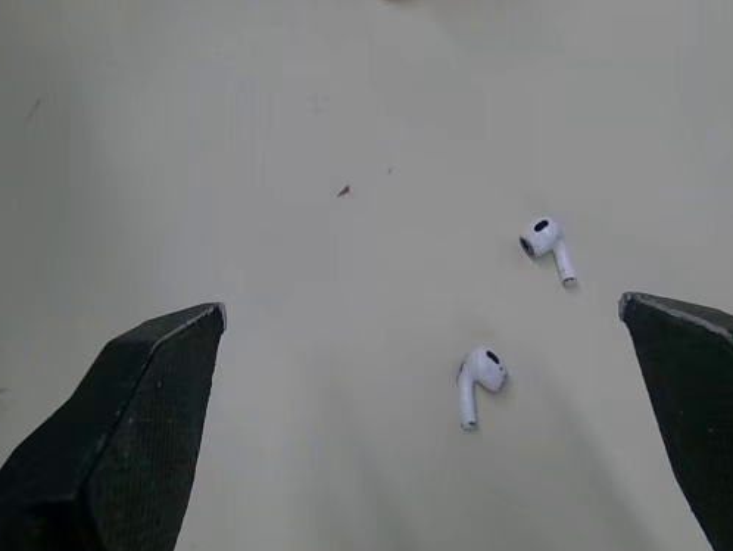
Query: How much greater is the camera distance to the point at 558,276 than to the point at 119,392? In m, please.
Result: About 0.150 metres
